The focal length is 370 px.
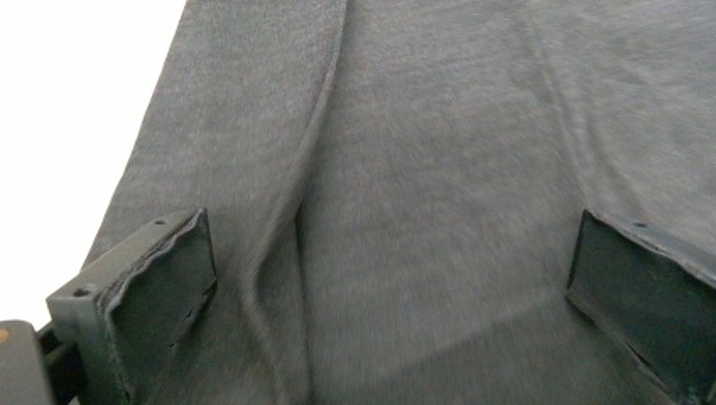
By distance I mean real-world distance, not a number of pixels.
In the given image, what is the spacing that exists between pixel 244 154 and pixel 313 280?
2.26 inches

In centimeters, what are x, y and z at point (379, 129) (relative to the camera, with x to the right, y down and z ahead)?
(0.8, -2.9, 14.4)

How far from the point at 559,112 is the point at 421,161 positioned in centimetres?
6.0

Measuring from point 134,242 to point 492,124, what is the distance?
124mm

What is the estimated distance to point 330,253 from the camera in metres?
0.110

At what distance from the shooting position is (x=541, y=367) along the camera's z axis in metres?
0.089

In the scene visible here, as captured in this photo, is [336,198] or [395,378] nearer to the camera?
[395,378]

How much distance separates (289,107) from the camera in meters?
0.150

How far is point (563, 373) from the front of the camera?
0.088m

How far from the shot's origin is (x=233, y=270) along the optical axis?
0.106m

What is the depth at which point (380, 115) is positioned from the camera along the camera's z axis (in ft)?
0.488

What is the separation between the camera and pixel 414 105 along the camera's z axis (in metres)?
0.153

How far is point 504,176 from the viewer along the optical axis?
126 millimetres

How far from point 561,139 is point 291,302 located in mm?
110

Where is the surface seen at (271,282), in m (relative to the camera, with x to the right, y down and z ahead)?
(-0.025, 0.023, 0.103)

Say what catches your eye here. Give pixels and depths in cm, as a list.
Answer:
- skirt fabric (423,169): 13.0 cm
